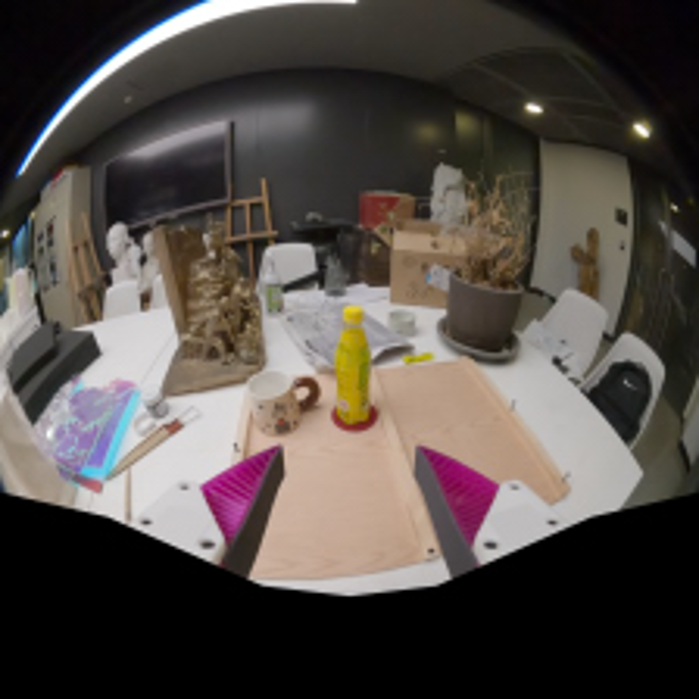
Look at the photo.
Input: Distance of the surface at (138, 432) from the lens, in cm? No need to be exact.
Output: The camera is 44 centimetres from the surface at (138, 432).
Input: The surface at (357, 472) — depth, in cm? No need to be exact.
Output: Somewhere near 42 centimetres.
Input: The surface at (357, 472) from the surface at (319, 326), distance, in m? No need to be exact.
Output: About 0.53 metres apart.
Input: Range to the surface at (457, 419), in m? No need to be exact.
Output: 0.52 metres.
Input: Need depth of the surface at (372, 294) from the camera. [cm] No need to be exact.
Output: About 112 centimetres.
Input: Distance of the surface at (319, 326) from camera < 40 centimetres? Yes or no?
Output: no
